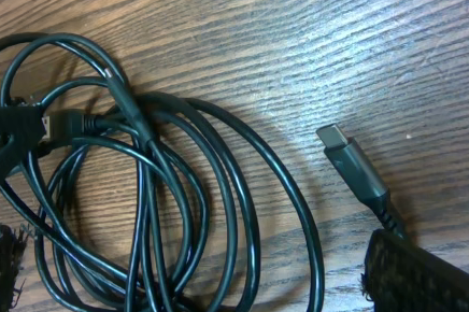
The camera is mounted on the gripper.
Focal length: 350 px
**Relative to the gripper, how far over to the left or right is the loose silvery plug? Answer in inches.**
Right by 2.1 in.

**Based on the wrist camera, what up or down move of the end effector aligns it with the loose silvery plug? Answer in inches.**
Up by 0.2 in.

